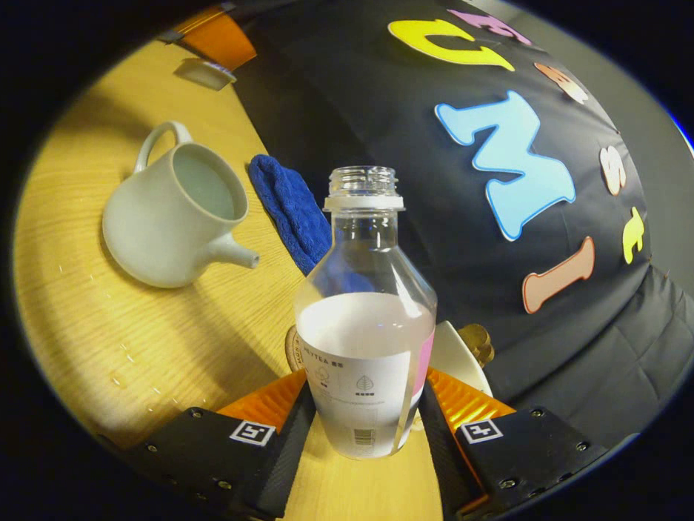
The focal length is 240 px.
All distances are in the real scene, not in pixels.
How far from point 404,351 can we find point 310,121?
1.580 feet

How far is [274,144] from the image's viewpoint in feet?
1.36

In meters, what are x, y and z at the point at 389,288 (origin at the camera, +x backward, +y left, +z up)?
(-0.085, -0.016, -0.012)

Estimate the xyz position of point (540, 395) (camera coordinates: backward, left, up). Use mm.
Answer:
(-367, -519, -416)

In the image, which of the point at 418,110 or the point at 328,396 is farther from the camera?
the point at 418,110

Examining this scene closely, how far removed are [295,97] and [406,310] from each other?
20.81 inches

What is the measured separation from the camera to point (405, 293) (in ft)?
0.28

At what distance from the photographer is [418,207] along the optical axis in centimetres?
41.5

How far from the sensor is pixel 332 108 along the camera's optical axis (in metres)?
0.38

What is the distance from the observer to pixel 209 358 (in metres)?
0.12

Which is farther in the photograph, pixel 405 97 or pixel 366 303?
pixel 405 97

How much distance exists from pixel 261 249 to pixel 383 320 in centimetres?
21.6

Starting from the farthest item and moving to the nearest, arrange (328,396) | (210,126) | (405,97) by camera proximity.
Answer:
(405,97)
(210,126)
(328,396)

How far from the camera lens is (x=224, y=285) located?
0.17 meters

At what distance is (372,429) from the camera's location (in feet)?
0.29

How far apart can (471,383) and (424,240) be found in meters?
0.30

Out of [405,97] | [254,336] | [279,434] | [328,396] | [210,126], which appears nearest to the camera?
[279,434]

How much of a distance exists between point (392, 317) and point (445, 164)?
1.381 ft

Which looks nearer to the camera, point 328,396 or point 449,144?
point 328,396

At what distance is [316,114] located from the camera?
1.265ft

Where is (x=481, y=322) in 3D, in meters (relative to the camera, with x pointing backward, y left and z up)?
(-0.467, -0.313, -0.162)

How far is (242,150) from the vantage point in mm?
353

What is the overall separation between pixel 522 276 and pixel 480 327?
224mm
